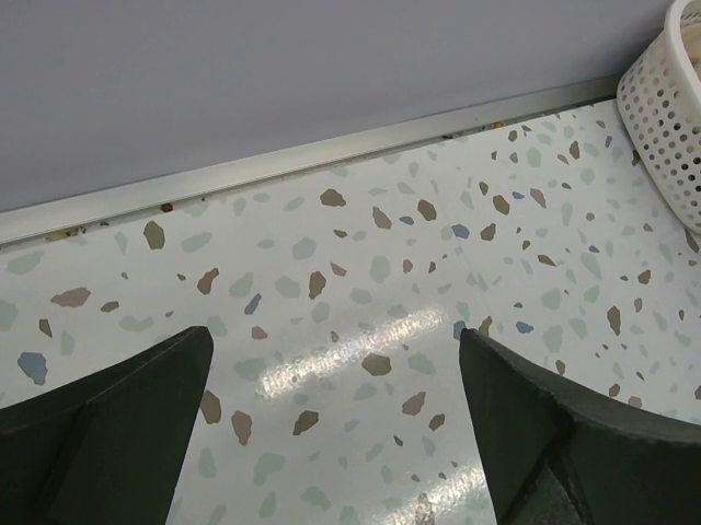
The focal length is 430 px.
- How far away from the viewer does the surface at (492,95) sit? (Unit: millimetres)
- Roughly 391 mm from the viewpoint.
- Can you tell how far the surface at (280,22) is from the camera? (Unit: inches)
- 8.6 in.
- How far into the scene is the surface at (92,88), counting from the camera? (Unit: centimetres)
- About 21.1 cm.
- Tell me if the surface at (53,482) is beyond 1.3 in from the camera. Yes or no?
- yes
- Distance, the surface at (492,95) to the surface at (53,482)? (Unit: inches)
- 16.3 in
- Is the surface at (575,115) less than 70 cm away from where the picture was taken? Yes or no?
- yes
